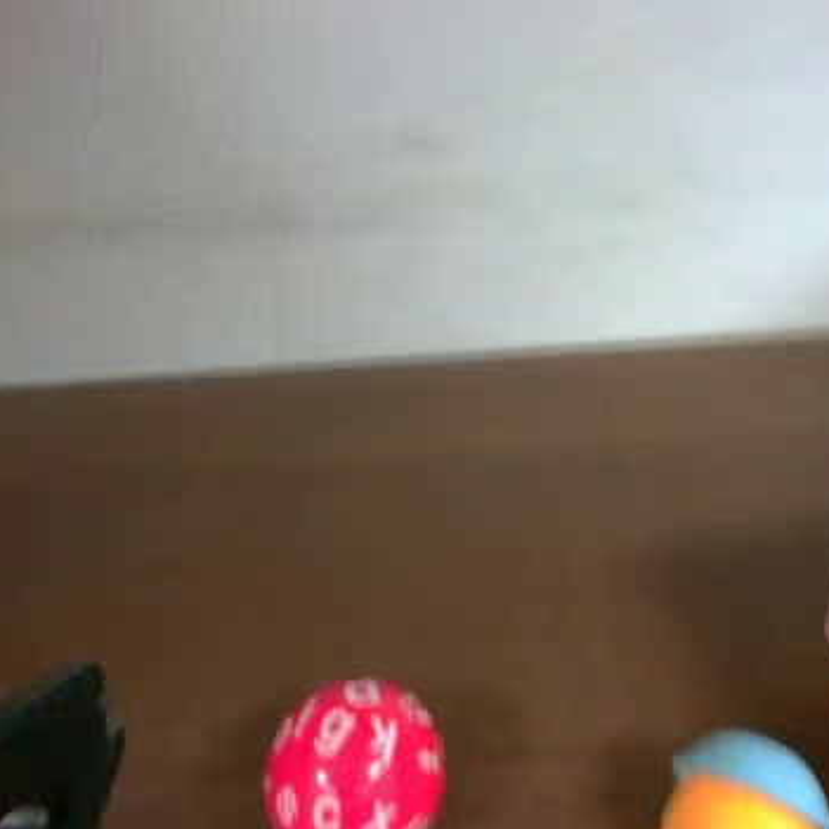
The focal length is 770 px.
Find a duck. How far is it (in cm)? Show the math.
Pixel: (749, 794)
Opposite edges: (671, 788), (823, 788)
Size in pixels = 823 - 671 = 152 px
Actual size ≈ 4.8 cm
Distance from the camera = focal length × actual size / size in pixels = 770 × 4.8 / 152 = 24.3 cm
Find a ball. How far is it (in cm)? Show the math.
Pixel: (355, 761)
Opposite edges: (265, 765), (445, 765)
Size in pixels = 445 - 265 = 180 px
Actual size ≈ 6.0 cm
Distance from the camera = focal length × actual size / size in pixels = 770 × 6.0 / 180 = 25.7 cm
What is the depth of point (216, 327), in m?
0.63
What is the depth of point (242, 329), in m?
0.63
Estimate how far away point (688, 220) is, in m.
0.58
